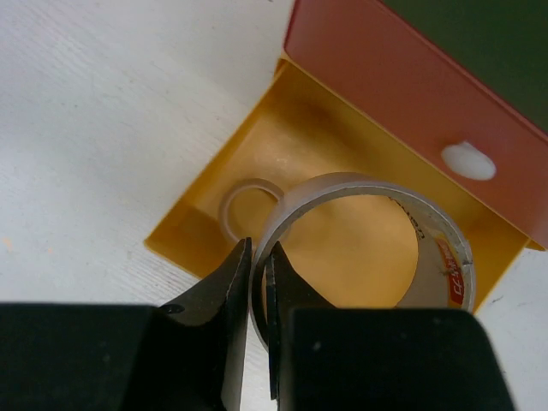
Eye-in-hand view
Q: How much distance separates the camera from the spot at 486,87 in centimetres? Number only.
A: 9.6
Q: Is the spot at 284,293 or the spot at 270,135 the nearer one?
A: spot at 284,293
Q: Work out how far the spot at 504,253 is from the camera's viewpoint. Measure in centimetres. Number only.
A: 20.7
